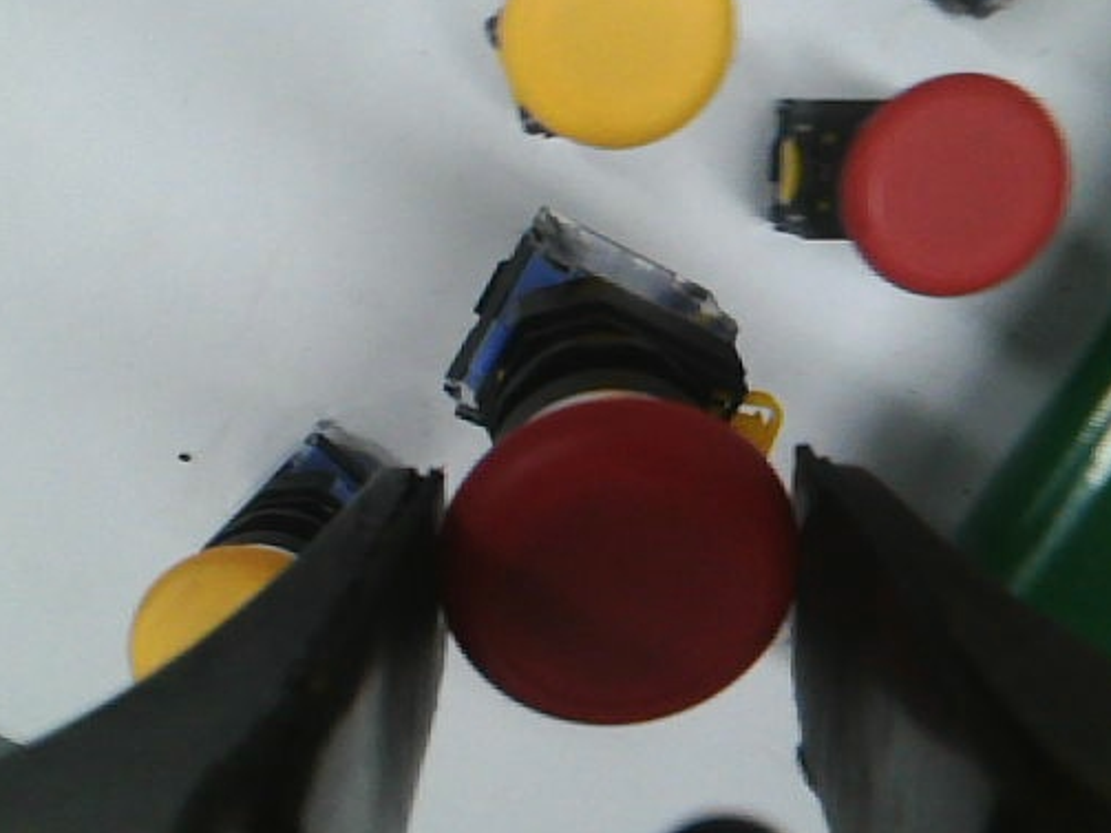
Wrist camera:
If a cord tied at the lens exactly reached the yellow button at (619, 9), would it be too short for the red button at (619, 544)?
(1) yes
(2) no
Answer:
2
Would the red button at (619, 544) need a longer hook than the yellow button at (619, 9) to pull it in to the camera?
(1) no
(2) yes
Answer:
1
